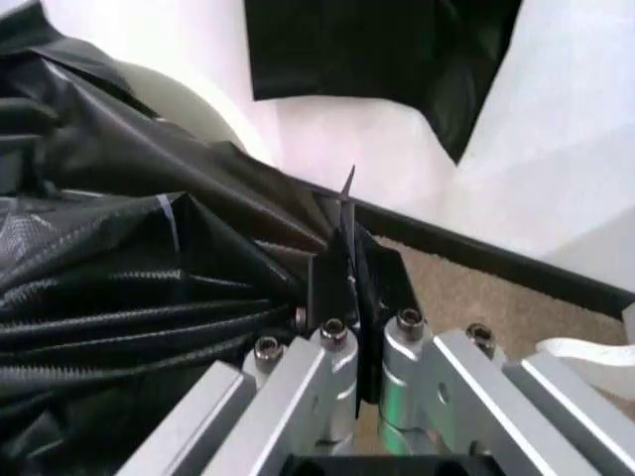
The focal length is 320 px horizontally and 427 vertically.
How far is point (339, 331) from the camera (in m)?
0.087
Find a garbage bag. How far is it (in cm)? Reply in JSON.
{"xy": [431, 55], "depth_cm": 34.5}
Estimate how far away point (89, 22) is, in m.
0.482
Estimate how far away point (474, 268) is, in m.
0.563
